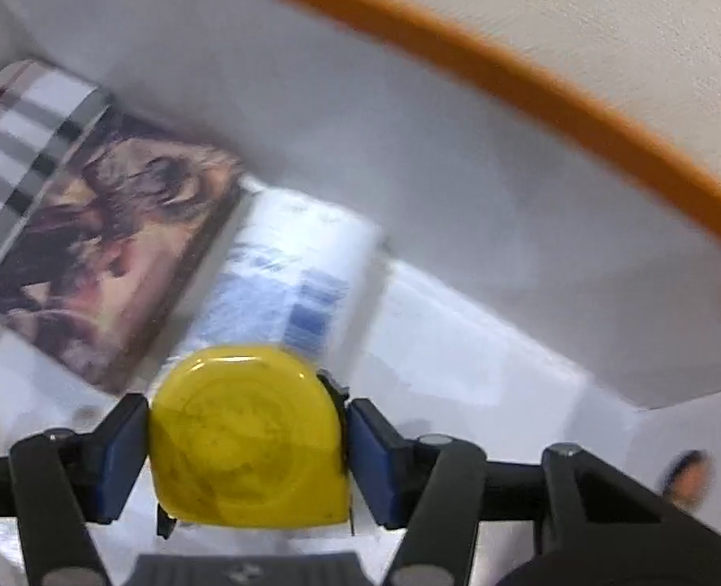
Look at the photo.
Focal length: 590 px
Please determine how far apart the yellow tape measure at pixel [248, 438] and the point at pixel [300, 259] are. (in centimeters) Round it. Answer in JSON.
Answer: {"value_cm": 6}
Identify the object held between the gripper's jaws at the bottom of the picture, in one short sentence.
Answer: It is a yellow tape measure.
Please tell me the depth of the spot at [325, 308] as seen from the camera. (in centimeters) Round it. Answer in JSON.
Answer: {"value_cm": 17}
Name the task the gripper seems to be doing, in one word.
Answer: Grasping
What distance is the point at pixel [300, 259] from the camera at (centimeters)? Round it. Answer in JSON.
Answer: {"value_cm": 16}
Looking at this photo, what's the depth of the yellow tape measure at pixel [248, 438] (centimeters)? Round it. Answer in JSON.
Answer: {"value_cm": 12}
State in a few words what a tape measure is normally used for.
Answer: Measuring lengths and distances
